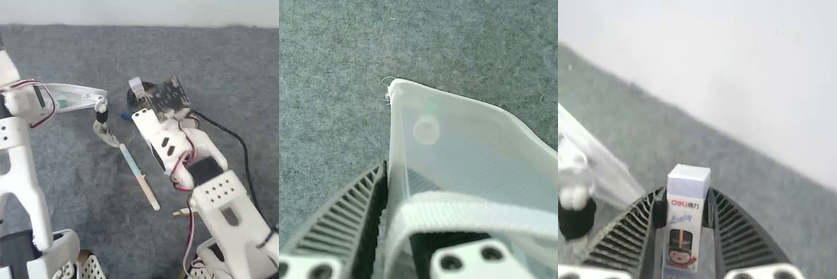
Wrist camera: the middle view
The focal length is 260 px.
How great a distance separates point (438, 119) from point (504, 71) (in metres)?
0.11

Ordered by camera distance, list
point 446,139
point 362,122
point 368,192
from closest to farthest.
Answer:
point 368,192
point 446,139
point 362,122

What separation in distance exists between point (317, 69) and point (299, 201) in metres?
0.13

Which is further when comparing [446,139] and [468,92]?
[468,92]

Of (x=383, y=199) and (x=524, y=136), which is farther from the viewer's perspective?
(x=524, y=136)

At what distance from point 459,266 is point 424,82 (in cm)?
23.0

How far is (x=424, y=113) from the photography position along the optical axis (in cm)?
24.1

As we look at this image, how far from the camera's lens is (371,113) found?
268mm

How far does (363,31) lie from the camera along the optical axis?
0.28 meters

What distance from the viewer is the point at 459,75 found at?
0.29 m

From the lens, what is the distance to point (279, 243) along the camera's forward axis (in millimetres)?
248

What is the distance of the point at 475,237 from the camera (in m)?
0.08

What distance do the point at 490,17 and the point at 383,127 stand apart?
174mm

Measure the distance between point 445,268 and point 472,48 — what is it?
26.8 cm

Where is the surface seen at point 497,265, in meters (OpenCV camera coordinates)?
(0.020, 0.032, 0.067)

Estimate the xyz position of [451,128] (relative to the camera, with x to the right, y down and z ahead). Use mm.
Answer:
(30, -10, 238)

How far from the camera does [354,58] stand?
27.4 cm

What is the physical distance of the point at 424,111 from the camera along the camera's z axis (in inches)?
9.58

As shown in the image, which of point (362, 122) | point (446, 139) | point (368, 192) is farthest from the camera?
point (362, 122)

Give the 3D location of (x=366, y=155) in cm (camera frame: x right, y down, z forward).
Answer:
(-5.2, 1.6, 26.2)

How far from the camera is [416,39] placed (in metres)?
0.28
